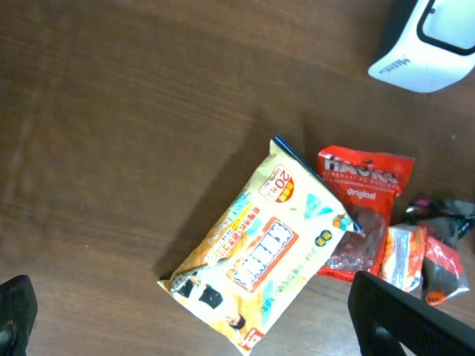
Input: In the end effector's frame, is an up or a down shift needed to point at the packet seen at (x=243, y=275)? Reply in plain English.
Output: The gripper should go down.
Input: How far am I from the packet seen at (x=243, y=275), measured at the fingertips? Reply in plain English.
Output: It's 26.5 centimetres.
